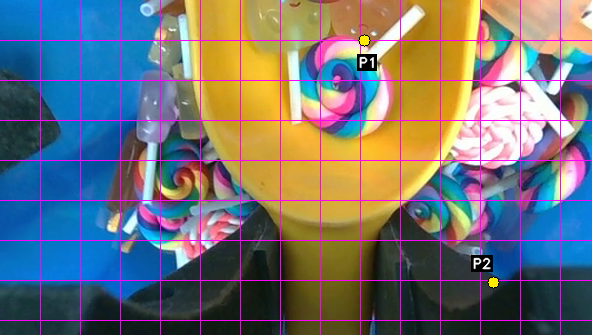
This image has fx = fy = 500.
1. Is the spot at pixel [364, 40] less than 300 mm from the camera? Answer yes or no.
Yes
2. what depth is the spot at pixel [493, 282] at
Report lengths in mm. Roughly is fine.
Approximately 78 mm
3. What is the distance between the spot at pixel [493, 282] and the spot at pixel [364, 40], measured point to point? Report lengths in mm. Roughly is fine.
Approximately 69 mm
